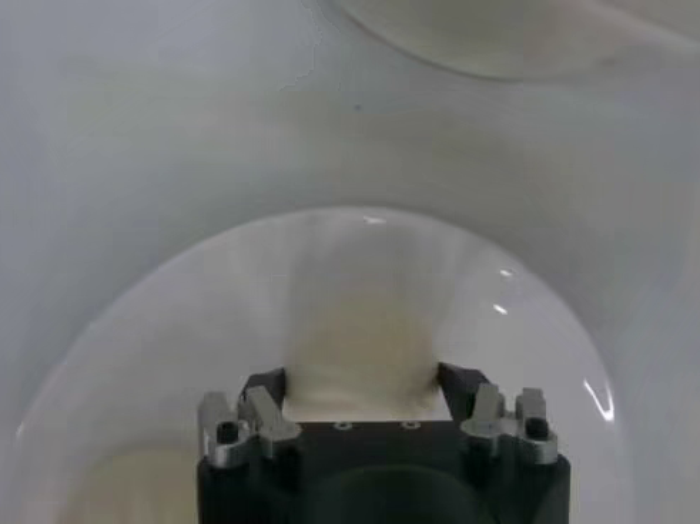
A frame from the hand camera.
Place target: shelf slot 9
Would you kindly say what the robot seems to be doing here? It seems to be picking up or putting down a pale, rounded item with its gripper.
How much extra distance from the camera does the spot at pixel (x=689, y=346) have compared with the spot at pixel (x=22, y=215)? 8.5 cm
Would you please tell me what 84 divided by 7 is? 84 divided by 7 is 12.
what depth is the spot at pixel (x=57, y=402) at 19.3 cm
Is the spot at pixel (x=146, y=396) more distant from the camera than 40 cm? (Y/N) N
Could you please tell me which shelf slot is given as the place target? The place target is shelf slot 9.
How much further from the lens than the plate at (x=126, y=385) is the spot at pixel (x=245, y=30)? 3.3 cm
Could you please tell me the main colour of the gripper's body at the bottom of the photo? The gripper's body is mostly black.
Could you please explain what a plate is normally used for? A plate is normally used for holding or serving food.
